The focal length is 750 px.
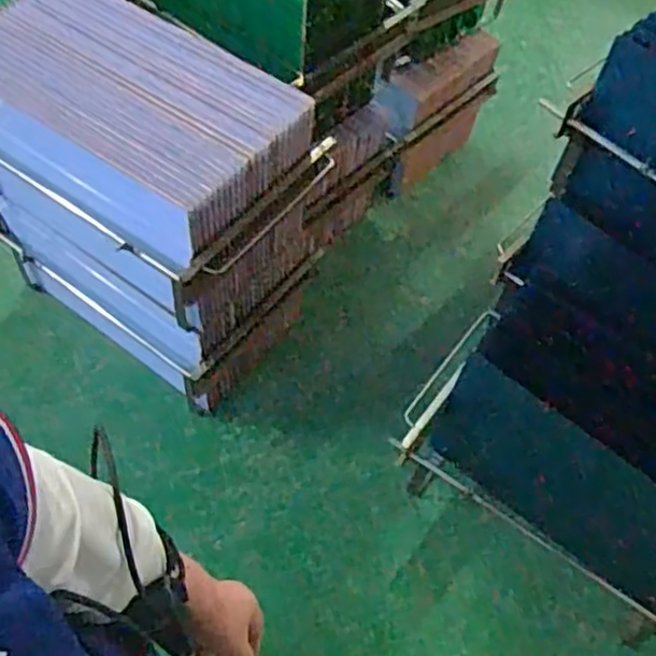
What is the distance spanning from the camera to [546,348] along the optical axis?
5.483 feet

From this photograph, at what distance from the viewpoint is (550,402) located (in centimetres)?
166.1

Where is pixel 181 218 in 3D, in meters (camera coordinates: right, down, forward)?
(-0.264, -0.196, 1.336)

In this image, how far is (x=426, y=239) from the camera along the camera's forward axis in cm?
209.0

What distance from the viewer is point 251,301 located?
59.10 inches

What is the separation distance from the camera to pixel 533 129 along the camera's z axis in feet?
7.489

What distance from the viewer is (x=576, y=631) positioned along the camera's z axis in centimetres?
145.7

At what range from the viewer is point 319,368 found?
1834mm

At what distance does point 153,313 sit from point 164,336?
0.062 meters

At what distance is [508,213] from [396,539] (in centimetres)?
106.1

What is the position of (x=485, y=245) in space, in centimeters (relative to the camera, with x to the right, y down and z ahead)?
(45.2, -23.6, 217.0)

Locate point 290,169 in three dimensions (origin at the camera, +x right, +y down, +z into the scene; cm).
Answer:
(-6.6, -28.2, 133.0)

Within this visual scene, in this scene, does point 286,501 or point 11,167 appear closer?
point 11,167

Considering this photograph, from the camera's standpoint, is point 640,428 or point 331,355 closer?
point 640,428

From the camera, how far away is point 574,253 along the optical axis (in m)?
1.641

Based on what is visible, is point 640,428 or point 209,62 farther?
point 640,428

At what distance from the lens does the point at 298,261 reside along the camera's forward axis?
1.634 meters

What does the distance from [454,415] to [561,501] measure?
28.6 cm

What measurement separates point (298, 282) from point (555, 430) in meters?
0.645

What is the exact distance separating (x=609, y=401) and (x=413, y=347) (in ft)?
1.549

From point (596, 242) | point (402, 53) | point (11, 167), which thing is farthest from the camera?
point (402, 53)

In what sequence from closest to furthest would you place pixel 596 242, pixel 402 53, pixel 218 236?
pixel 218 236 → pixel 596 242 → pixel 402 53

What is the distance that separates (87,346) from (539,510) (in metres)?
1.089
